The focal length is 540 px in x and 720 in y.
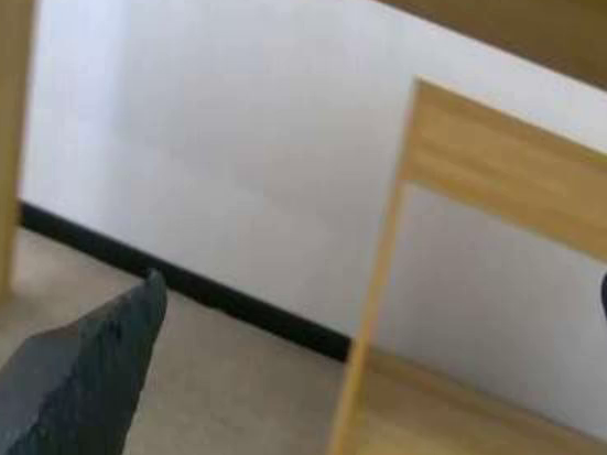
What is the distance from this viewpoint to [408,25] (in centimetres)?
112.1

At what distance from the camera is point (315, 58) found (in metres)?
1.167

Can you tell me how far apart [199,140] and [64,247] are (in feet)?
1.279

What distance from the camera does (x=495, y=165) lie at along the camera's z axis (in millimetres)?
646

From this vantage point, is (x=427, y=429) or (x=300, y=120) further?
(x=300, y=120)

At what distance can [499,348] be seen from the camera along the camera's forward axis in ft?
3.781

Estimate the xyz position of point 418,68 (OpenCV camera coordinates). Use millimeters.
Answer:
(240, -247, 1128)

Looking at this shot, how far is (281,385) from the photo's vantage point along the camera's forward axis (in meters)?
1.061

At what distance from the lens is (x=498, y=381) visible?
3.808 feet

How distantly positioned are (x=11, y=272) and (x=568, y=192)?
3.212ft

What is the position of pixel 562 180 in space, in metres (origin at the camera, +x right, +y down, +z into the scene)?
(0.314, -0.044, 0.633)

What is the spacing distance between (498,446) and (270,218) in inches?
24.05

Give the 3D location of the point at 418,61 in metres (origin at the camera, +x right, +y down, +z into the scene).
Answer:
(0.239, -0.259, 1.128)

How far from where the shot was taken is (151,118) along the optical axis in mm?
1252

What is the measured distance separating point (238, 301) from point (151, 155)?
0.316 meters

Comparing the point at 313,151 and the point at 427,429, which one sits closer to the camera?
the point at 427,429

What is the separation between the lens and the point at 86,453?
0.088 m

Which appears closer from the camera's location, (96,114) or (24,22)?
(24,22)

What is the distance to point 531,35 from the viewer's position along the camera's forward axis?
825 mm

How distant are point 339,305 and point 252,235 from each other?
0.762ft

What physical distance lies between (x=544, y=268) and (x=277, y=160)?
0.609 metres
